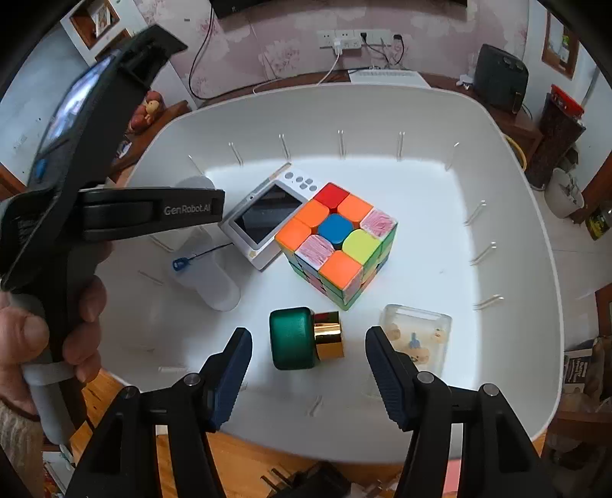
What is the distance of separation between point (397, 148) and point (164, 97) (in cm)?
131.9

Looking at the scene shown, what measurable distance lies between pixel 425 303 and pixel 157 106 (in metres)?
1.322

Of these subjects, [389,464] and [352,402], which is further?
[352,402]

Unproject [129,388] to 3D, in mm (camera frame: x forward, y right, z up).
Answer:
(60, -67, -44)

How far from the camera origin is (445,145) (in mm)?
175

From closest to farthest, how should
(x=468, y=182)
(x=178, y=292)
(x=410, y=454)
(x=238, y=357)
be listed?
(x=410, y=454) < (x=238, y=357) < (x=468, y=182) < (x=178, y=292)

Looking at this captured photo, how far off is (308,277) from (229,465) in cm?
17.2

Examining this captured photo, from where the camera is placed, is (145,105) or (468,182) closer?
(468,182)

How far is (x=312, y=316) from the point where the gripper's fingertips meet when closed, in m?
0.012

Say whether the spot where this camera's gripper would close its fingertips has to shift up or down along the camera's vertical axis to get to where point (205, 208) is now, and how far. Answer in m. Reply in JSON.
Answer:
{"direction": "up", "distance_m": 0.067}

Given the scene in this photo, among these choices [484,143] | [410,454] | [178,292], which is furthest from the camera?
[178,292]

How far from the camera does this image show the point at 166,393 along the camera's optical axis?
2.64 inches

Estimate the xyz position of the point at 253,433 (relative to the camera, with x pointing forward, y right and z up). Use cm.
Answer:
(7.9, -2.3, -6.7)

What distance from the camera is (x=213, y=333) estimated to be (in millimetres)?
180

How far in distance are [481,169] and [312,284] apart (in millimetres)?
166

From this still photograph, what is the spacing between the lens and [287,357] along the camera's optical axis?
0.129 m

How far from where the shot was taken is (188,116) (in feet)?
0.590

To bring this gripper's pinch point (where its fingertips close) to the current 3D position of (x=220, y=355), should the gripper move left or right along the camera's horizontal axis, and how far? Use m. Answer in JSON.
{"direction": "left", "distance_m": 0.038}

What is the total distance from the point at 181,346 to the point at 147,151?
0.191m

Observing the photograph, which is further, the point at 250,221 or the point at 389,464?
the point at 250,221

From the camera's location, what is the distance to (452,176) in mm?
189

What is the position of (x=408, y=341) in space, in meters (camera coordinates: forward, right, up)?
(0.126, 0.058, -0.041)

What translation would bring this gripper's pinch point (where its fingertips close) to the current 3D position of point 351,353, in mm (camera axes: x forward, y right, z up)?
(27, 28, -21)

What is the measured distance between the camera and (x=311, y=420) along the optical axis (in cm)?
10.7

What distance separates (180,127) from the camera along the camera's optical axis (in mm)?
189

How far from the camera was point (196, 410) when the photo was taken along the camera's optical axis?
0.197 feet

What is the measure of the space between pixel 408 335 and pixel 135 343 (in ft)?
0.744
